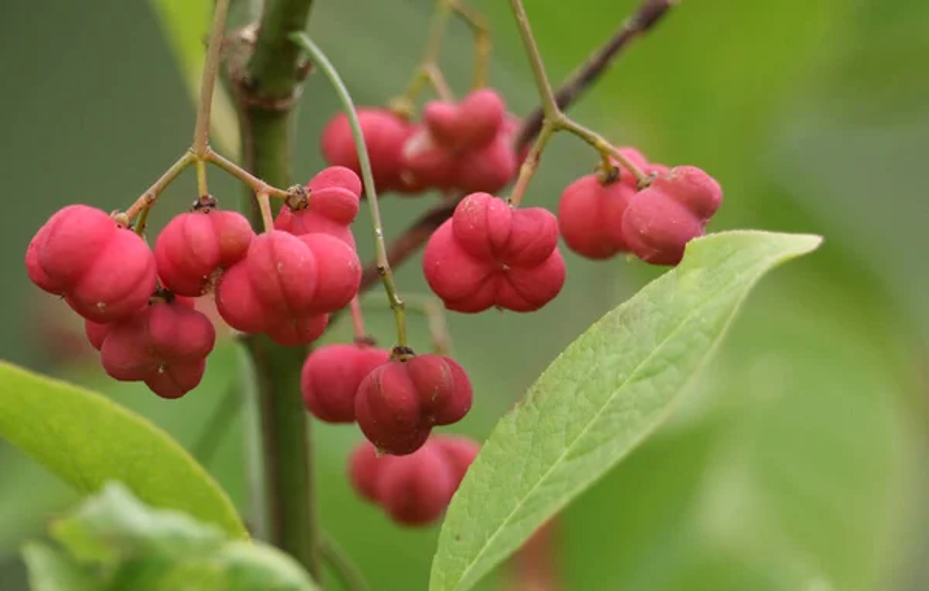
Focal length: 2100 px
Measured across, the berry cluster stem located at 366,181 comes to 1 mm.
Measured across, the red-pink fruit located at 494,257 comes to 13 mm.
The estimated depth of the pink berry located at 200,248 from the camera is 184 mm.
